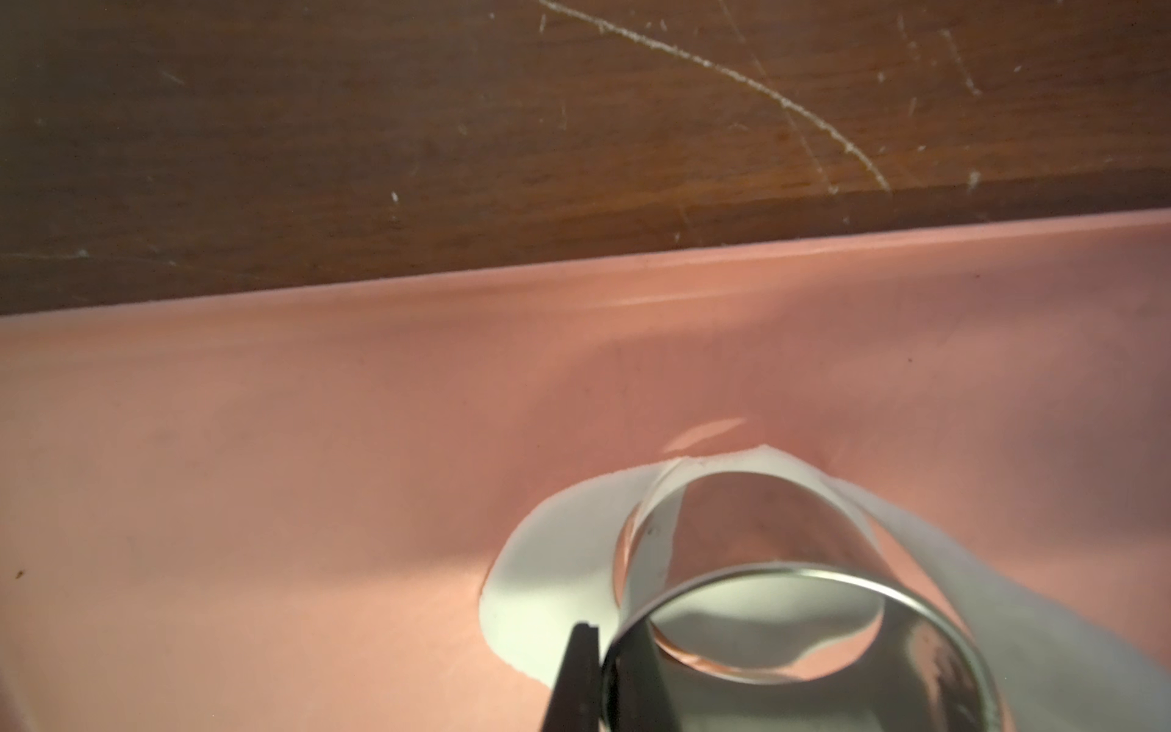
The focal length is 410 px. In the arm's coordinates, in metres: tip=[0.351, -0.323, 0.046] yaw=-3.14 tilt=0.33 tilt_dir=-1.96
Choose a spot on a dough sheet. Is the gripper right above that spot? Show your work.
Dough sheet: at (558, 570)
Spot straight below the gripper: (576, 572)
Gap right in the image ≈ -0.005 m
Gap up in the image ≈ 0.000 m
Image right, in the arm's axes = (cos(yaw), sin(yaw)) = (cos(-3.14), sin(-3.14)) = (-1.000, -0.002)
Image up, in the arm's axes = (-sin(yaw), cos(yaw)) = (0.002, -1.000)
Move = gap right * image right + gap up * image up = -0.005 * (-1.000, -0.002) + 0.000 * (0.002, -1.000) = (0.005, 0.000) m
Goal = tip + move = (0.351, -0.323) + (0.005, 0.000) = (0.356, -0.323) m
Length of the move = sqrt(0.005^2 + 0.000^2) = 0.005 m
Lined up (within 0.02 m)? 0.005 < 0.02, so yes
